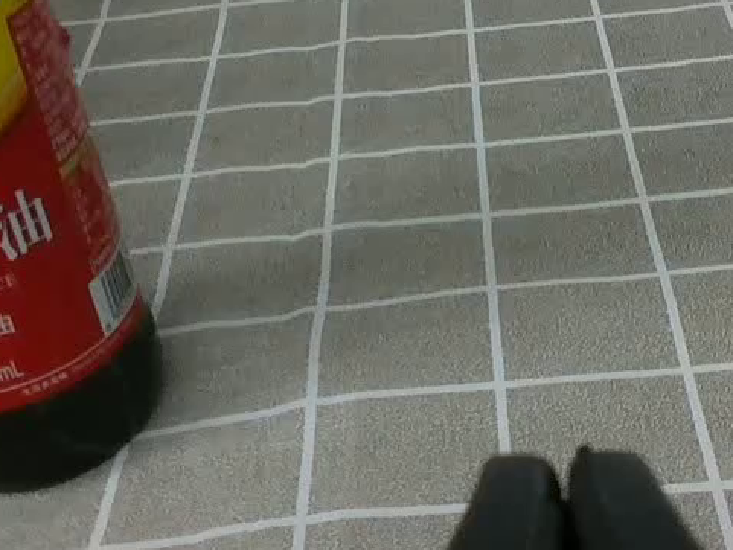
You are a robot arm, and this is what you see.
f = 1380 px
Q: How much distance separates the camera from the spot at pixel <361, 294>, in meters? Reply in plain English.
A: The distance from the camera to the spot at pixel <361, 294> is 0.390 meters.
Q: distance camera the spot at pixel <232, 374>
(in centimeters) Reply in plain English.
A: From where the picture was taken, the spot at pixel <232, 374> is about 37.1 centimeters away.
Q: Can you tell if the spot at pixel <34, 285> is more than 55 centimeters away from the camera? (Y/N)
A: N
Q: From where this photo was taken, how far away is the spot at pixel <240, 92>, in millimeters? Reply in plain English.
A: From the viewpoint of this photo, the spot at pixel <240, 92> is 485 millimeters away.
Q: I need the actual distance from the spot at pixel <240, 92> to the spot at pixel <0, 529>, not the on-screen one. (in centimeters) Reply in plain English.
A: Straight-line distance, the spot at pixel <240, 92> to the spot at pixel <0, 529>: 19.6 centimeters.
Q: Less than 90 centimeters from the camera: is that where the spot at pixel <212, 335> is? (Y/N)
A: Y
